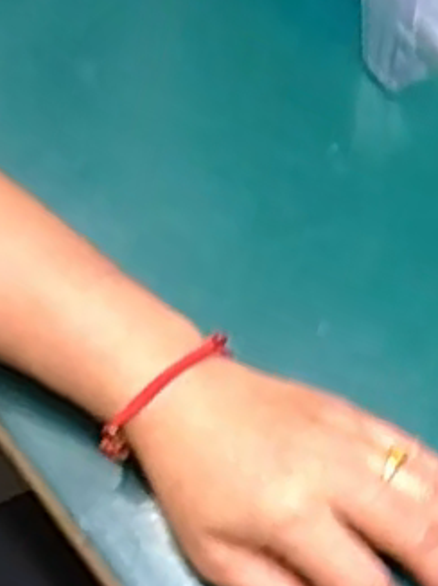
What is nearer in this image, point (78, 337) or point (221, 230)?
point (78, 337)

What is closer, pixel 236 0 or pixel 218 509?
pixel 218 509

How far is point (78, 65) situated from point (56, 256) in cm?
17.3

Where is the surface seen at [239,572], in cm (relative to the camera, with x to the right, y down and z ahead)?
(0.8, 10.6, 41.1)

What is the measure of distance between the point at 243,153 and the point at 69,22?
0.484 feet

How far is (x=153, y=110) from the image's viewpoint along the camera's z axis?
0.57 m

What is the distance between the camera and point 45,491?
46.0cm

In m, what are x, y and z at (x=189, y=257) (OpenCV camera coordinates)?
(-0.014, -0.017, 0.511)

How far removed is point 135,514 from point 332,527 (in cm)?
9.6

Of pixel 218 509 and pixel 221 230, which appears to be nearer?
pixel 218 509

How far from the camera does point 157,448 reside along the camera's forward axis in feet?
1.39

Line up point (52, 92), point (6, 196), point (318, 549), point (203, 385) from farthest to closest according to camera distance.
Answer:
point (52, 92)
point (6, 196)
point (203, 385)
point (318, 549)

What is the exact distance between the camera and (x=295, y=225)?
1.702ft

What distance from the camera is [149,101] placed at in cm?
57.6

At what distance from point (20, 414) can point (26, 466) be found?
24 millimetres

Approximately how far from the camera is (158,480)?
1.382ft

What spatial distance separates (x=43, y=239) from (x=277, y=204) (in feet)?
0.40

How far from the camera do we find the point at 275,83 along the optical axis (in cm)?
56.8

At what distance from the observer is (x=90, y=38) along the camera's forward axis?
1.989 ft

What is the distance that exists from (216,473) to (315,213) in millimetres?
163

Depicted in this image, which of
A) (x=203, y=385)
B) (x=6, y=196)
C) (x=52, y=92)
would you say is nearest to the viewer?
(x=203, y=385)

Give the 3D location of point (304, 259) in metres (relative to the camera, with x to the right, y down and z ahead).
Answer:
(0.041, -0.016, 0.511)

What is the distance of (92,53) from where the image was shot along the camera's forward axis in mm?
596
